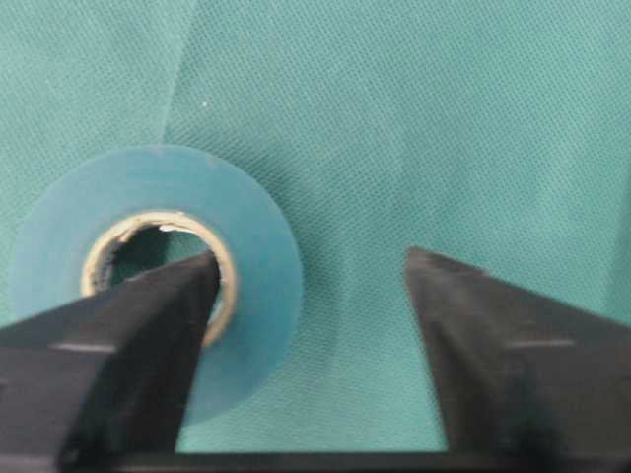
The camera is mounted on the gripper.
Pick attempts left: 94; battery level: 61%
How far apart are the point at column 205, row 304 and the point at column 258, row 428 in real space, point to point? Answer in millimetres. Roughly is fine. approximately 58 mm
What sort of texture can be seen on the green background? It has a fine woven texture with faint creases.
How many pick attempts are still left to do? 94 pick attempts
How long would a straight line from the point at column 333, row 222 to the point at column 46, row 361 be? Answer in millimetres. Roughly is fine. approximately 111 mm
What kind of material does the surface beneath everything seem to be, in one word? Fabric
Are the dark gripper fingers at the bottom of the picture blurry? Yes, they are blurry.
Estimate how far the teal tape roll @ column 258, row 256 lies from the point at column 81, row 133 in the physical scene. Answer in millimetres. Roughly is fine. approximately 62 mm
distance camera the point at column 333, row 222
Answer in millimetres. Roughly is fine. approximately 186 mm
